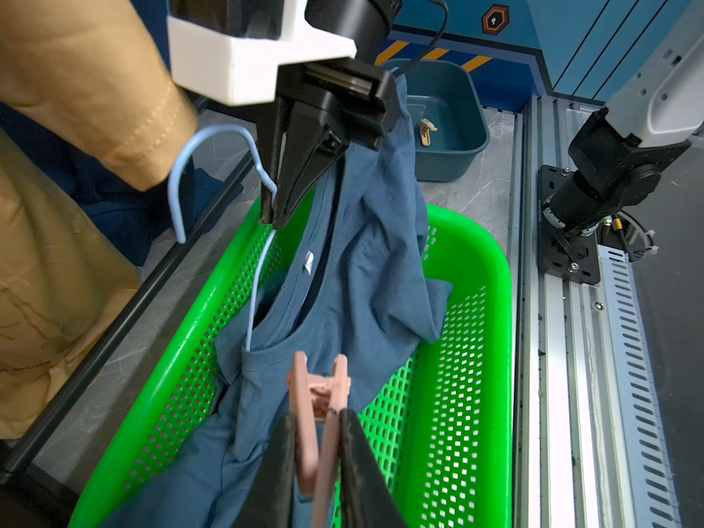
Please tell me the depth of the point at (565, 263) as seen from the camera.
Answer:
about 42.9 cm
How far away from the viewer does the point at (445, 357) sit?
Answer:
about 32.1 cm
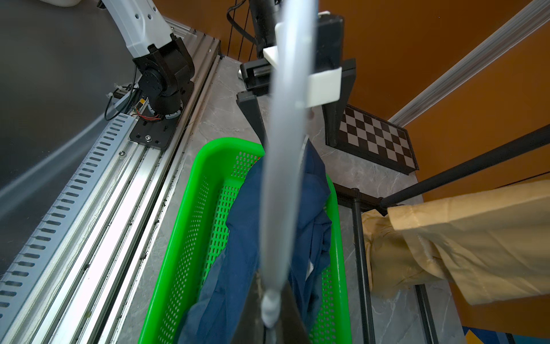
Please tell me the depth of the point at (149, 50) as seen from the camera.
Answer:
about 29.7 cm
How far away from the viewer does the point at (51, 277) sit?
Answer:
about 26.8 cm
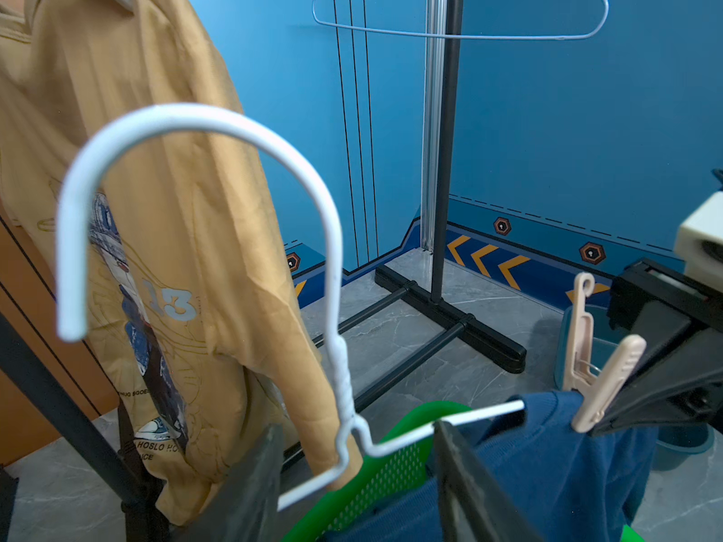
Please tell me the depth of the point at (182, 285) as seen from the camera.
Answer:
about 22.0 cm
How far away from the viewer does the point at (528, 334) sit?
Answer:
about 60.9 cm
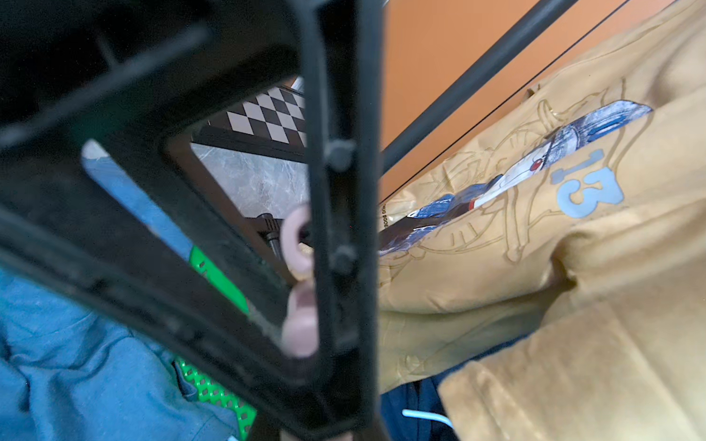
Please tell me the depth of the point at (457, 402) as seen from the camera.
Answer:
about 9.8 cm
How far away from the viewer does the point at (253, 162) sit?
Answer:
about 48.5 cm
